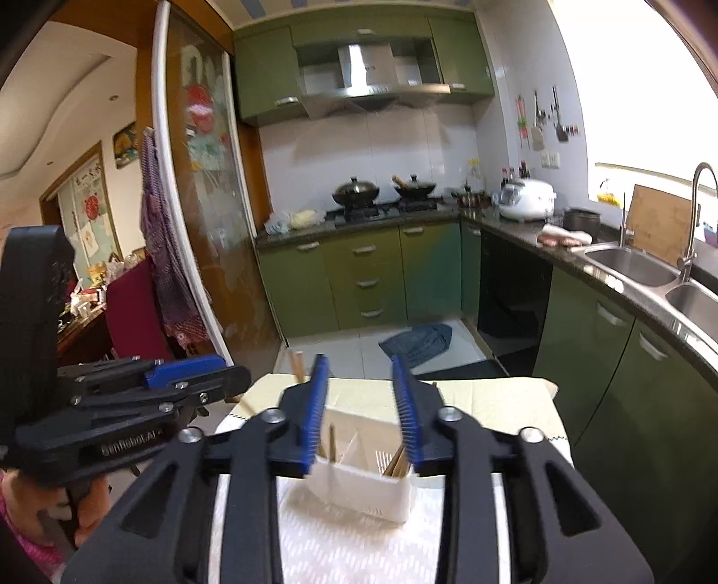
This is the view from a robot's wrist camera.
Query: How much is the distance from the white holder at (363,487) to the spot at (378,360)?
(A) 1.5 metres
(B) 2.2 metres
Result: (A) 1.5 metres
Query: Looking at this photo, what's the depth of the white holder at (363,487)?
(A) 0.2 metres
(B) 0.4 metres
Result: (A) 0.2 metres
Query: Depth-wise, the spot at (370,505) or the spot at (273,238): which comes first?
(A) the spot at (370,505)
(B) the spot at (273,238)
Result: (A) the spot at (370,505)
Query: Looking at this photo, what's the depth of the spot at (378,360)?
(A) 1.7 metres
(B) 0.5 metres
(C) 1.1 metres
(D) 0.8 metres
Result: (A) 1.7 metres
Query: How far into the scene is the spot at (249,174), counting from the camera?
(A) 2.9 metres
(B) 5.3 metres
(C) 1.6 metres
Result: (C) 1.6 metres
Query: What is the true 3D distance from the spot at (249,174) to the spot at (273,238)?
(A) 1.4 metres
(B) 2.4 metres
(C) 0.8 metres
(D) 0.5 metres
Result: (D) 0.5 metres
